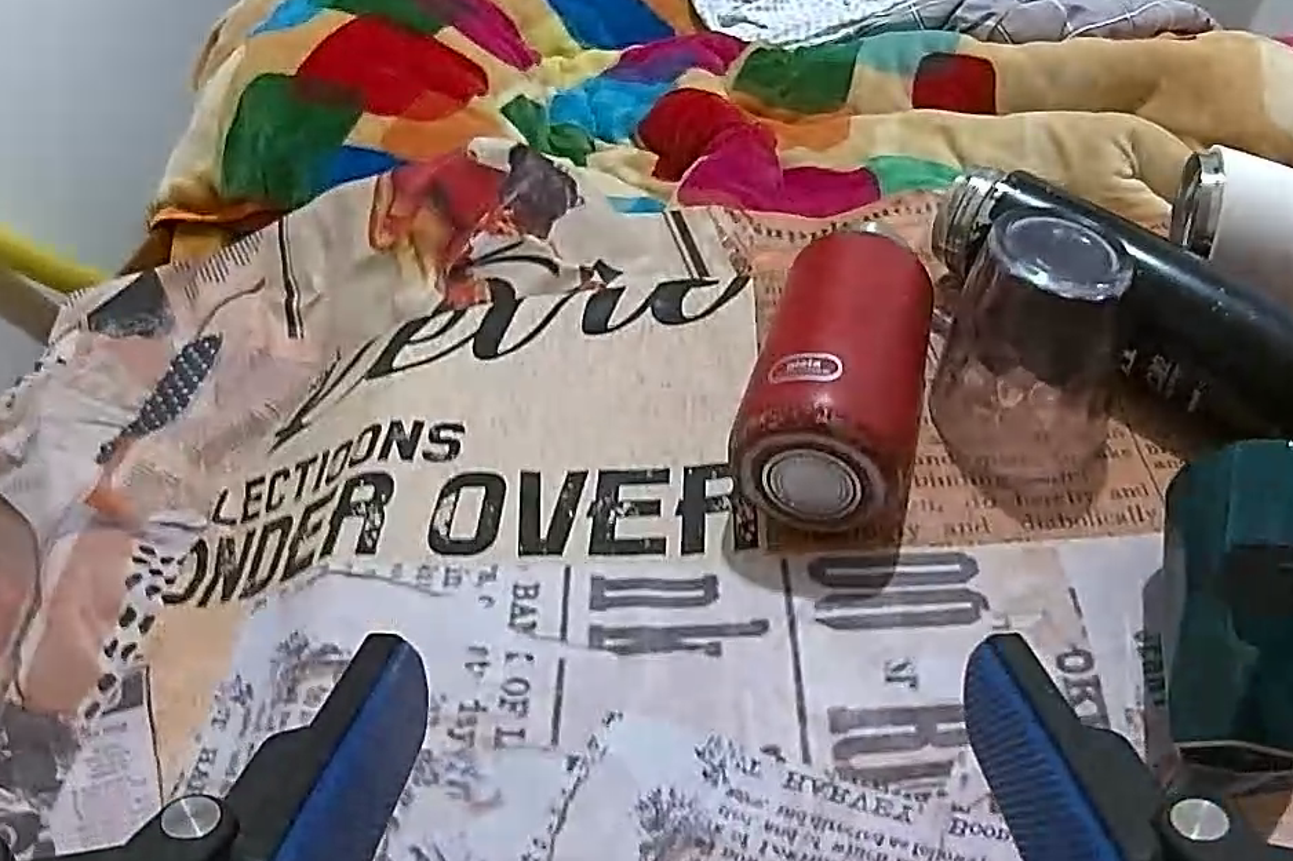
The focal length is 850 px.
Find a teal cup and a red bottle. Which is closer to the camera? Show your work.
Teal cup: pixel (1249, 679), depth ≈ 17.8 cm
Red bottle: pixel (829, 418), depth ≈ 25.3 cm
Depths: 17.8 < 25.3
Closer to the camera: teal cup
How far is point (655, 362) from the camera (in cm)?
36.3
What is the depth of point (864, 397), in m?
0.261
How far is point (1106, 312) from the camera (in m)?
0.262
